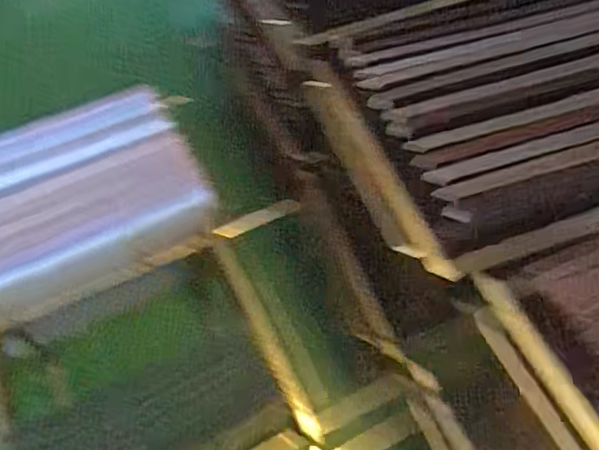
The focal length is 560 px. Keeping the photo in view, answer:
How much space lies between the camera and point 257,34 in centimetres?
102.0

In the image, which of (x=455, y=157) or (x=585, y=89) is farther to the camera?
(x=585, y=89)

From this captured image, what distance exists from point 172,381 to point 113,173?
385 mm

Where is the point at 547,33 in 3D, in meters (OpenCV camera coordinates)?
(0.381, -0.295, 0.859)

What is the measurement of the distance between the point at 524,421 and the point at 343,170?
0.47m

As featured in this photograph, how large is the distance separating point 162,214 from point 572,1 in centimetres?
78.6

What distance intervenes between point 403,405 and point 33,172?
75.6 cm

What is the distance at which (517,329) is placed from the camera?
66.3 cm

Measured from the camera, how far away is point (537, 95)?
783mm

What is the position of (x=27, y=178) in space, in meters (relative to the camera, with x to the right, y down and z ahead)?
(-0.487, -0.084, 0.973)

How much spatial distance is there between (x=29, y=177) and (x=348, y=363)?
0.65m

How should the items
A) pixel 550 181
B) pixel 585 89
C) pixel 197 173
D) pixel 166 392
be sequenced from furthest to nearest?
pixel 197 173 → pixel 166 392 → pixel 585 89 → pixel 550 181

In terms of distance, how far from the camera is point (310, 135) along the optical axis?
3.562ft

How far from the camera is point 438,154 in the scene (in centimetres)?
70.9

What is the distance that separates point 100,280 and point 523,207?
664mm

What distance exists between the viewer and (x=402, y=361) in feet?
3.12

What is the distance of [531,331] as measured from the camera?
658 mm

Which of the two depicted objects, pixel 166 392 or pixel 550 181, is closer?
pixel 550 181

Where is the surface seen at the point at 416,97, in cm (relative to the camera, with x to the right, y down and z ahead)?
(16.4, -18.1, 78.5)

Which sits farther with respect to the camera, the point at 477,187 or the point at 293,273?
the point at 293,273

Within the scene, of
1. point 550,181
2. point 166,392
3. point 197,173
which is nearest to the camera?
point 550,181

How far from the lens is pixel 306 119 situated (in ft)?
3.54

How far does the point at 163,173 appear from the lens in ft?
3.39
